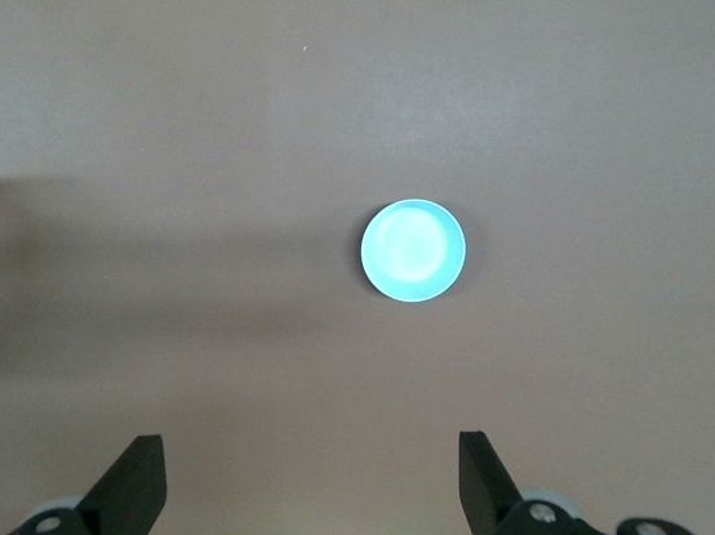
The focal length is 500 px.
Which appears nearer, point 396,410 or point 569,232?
point 569,232

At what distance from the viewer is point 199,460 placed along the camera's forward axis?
67.1 cm

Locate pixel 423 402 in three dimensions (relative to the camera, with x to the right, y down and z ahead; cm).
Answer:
(8.7, 17.7, 65.7)

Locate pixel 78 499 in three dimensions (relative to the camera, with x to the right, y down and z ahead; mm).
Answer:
(-379, 315, 667)

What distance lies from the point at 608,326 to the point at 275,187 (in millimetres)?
452

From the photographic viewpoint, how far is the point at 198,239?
2.001 ft

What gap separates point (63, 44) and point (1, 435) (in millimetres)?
515

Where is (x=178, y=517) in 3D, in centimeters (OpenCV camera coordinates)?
(-24.9, 34.8, 68.9)

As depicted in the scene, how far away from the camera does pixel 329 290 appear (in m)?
0.625

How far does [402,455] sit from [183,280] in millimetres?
368

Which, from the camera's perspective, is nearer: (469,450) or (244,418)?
(469,450)

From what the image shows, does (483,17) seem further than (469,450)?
Yes

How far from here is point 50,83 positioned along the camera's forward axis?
569 millimetres

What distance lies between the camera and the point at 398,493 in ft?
2.244

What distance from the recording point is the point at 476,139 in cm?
58.9

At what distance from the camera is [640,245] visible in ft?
2.024

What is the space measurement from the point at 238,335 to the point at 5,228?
1.037 feet

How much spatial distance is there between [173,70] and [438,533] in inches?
27.31

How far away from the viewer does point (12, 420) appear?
25.82 inches

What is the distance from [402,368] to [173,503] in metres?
0.370

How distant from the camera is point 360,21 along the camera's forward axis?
0.560m
